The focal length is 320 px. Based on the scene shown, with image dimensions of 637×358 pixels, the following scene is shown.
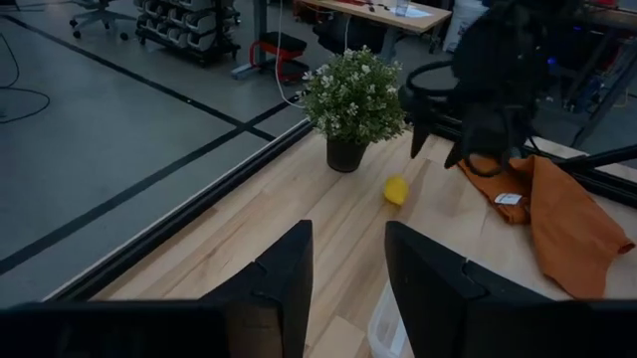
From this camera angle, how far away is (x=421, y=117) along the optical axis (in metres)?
0.427

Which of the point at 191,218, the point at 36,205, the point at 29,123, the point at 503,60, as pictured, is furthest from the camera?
the point at 29,123

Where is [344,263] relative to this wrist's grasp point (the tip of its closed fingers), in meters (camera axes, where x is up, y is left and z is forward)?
(-0.098, -0.024, 0.355)

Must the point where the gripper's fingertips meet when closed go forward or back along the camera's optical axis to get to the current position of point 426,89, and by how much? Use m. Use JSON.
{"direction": "forward", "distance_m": 0.307}

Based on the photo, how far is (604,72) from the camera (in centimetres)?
298.7

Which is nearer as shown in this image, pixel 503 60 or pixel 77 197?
pixel 503 60

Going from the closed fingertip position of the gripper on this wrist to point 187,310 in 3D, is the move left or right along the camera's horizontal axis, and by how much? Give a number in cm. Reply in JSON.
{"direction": "left", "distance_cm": 2.5}

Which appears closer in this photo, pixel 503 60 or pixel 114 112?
pixel 503 60

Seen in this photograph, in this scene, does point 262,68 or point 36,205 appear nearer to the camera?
point 36,205

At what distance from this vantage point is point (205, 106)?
2526 mm

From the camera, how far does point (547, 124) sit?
2870 millimetres

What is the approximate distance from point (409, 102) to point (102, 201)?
1785 mm

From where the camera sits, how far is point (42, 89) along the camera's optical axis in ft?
7.999

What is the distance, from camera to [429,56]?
4250 millimetres

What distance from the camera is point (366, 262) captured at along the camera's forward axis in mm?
470

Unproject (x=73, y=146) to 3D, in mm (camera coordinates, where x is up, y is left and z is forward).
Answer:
(219, 1533, 1972)

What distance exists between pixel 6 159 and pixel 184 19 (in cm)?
183.0

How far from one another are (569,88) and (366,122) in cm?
363.1

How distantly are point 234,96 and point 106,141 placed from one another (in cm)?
102.7

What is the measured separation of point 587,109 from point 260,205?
12.180ft

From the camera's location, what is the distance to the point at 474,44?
0.331 metres

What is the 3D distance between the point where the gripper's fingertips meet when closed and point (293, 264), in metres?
0.040

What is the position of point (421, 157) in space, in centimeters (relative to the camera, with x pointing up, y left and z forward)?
(5.3, -21.9, 70.3)

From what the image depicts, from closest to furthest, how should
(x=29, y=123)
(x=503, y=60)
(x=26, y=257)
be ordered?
1. (x=503, y=60)
2. (x=26, y=257)
3. (x=29, y=123)

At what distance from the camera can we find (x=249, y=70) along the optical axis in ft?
10.147

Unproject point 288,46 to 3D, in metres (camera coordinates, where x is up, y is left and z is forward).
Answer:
(1.246, 0.301, 2.945)

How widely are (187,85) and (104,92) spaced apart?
629 millimetres
